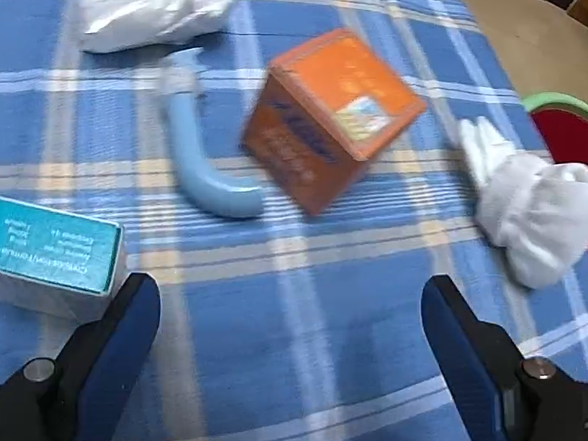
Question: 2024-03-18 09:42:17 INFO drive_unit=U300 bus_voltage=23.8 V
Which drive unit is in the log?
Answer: The drive unit in the log is U300.

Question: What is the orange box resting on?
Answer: The orange box is resting on a blue plaid cloth.

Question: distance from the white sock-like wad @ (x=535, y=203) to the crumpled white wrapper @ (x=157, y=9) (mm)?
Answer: 179 mm

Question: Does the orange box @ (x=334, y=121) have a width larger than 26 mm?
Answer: yes

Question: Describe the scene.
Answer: Several small objects are spread over a blue plaid cloth, including an orange box, a light blue curved tube, a teal and white box and some white bundles. Two dark gripper fingers reach in from the bottom corners. Part of a red object with a green rim shows at the right edge.

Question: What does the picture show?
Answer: A gripper's two dark fingers are held over a blue plaid cloth scattered with small boxes, a curved tube and white bundles.

